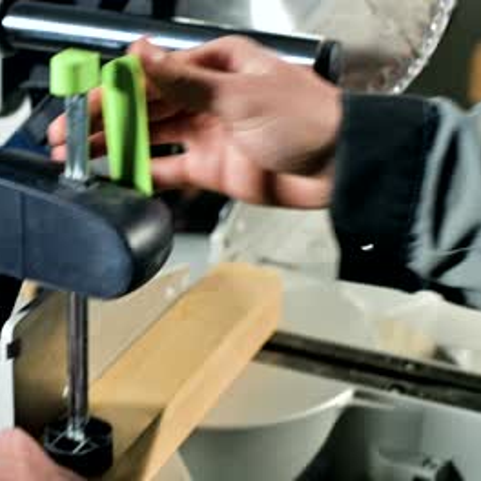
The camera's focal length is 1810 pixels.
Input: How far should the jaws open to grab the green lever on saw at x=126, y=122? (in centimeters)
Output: 2.2
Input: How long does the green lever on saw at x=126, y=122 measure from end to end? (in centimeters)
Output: 6.8
